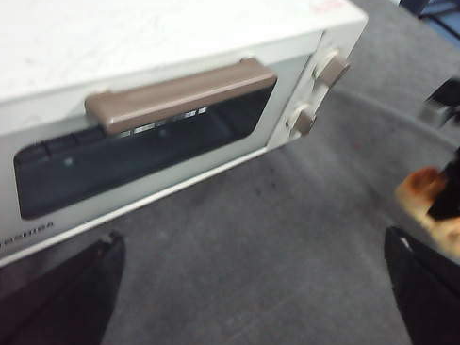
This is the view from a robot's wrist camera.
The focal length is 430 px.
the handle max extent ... 135 millimetres
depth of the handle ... 275 millimetres
